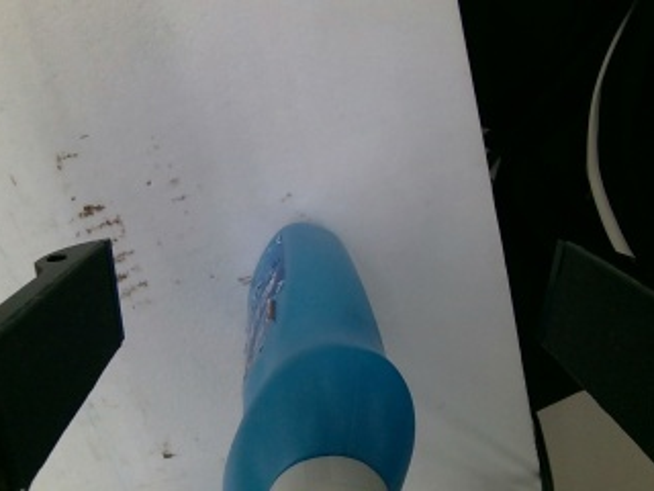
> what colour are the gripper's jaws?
black or very dark grey
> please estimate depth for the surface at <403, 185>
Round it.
28 cm
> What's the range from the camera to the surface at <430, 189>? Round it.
28 cm
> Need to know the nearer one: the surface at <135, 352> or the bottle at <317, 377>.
the bottle at <317, 377>
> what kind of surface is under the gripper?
it's a flat, pale surface with some brownish scuffs and marks on it.
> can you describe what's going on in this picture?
a blue plastic bottle with a pale cap end sits between two dark gripper jaws, over a whitish surface with brown marks. off to the right, past the surface's edge, it's mostly dark, with a thin pale curved strip and a light-coloured patch lower down.
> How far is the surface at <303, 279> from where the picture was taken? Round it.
19 cm
